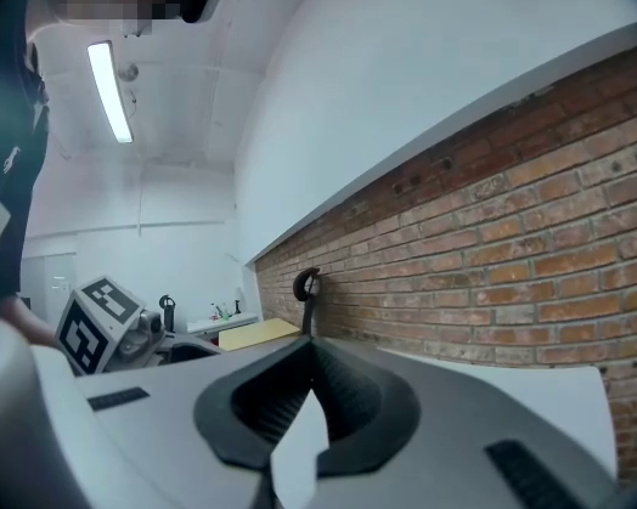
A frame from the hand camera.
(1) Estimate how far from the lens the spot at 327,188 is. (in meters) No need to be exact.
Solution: 0.66 m.
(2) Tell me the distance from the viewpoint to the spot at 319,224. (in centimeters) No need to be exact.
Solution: 93 cm.
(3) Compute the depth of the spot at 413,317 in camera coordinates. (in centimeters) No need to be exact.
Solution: 53 cm.
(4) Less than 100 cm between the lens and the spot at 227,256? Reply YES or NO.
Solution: NO.
